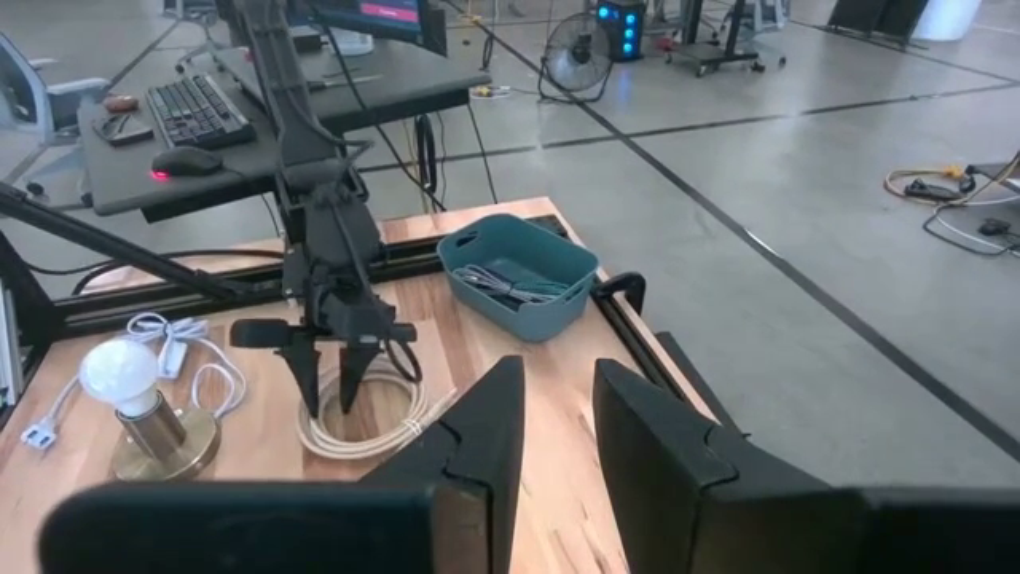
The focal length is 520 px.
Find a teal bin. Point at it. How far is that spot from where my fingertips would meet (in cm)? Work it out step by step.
Where the fingertips would meet: pixel (561, 377), depth: about 10.9 cm
Teal bin: pixel (529, 255), depth: about 77.9 cm
Ahead = object depth - fingertip depth = 77.9 - 10.9 = 67.0 cm
Right of the fingertips: about 1.7 cm
Down from the fingertips: about -6.8 cm
Straight-line distance = sqrt(ahead^2 + right^2 + down^2) = sqrt(67.0^2 + 1.7^2 + (-6.8)^2) = 67.4 cm
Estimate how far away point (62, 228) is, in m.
0.602
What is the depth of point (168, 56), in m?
3.404
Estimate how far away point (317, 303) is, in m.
0.518
